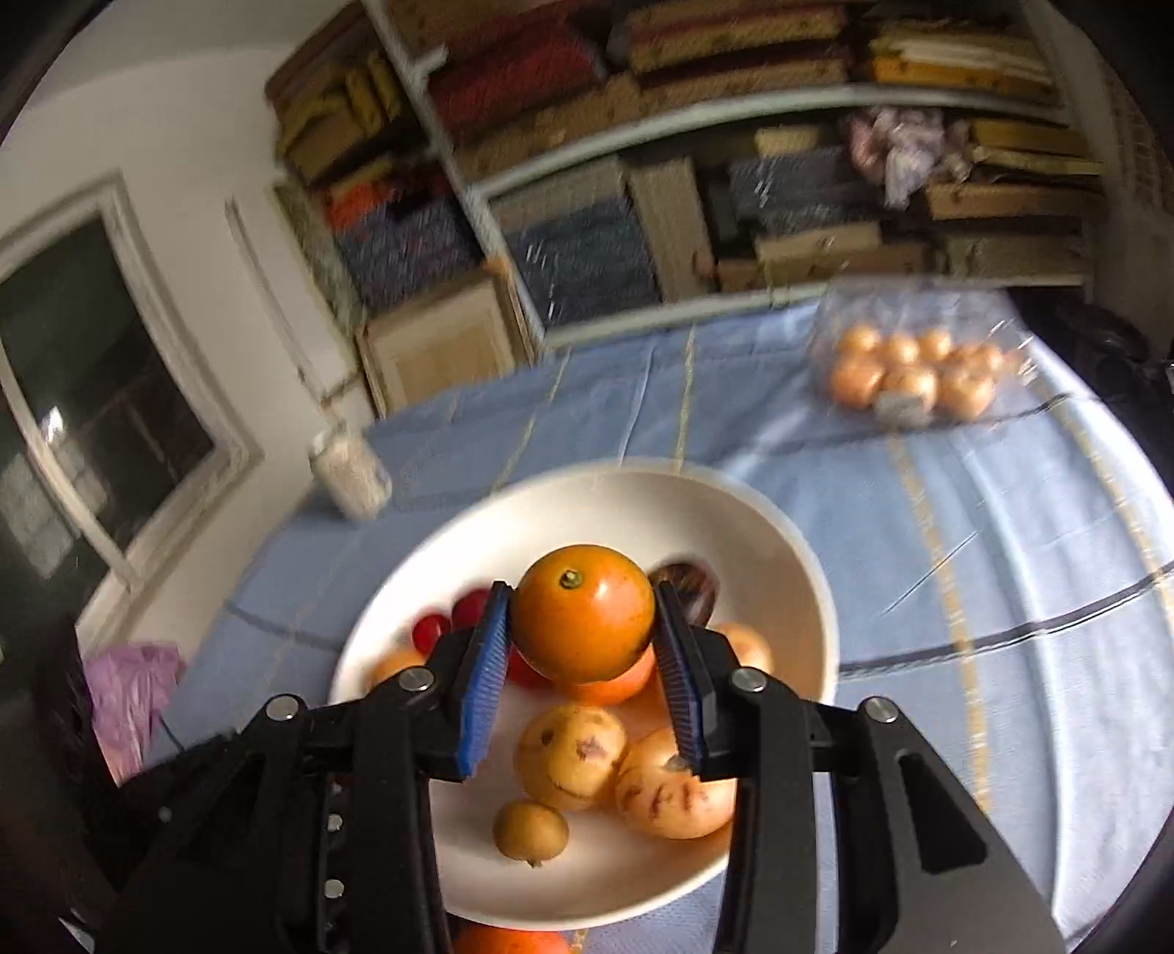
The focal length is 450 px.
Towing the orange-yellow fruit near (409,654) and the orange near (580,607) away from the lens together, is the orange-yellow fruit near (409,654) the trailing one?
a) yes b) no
b) no
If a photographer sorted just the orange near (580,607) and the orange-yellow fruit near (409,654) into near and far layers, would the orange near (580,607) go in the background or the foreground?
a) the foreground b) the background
a) the foreground
